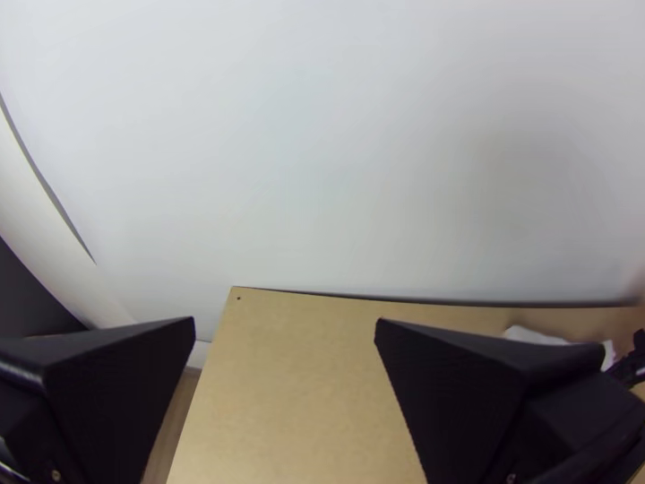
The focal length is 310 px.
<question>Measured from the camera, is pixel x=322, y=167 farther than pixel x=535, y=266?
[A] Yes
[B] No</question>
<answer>[B] No</answer>
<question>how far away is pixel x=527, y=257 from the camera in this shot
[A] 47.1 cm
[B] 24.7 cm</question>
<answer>[A] 47.1 cm</answer>
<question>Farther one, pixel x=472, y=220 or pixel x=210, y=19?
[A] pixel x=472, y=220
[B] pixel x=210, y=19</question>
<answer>[A] pixel x=472, y=220</answer>
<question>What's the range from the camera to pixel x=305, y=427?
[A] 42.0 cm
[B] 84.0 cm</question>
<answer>[A] 42.0 cm</answer>
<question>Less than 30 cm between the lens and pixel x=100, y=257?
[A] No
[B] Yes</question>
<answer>[A] No</answer>
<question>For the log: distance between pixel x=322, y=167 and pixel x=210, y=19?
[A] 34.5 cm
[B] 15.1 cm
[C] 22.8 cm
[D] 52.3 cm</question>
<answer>[C] 22.8 cm</answer>
